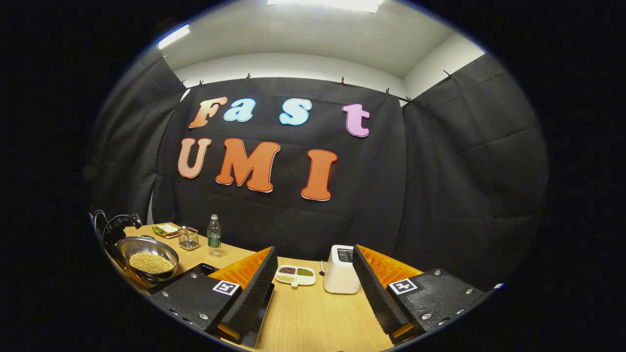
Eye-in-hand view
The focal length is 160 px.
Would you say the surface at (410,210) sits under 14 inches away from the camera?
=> No
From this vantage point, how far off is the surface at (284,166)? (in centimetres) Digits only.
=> 81.5
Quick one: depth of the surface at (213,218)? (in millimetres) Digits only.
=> 553
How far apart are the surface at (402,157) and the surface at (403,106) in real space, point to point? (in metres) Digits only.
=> 0.582
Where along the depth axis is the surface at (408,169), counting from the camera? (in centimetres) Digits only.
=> 85.5
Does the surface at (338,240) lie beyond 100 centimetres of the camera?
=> No
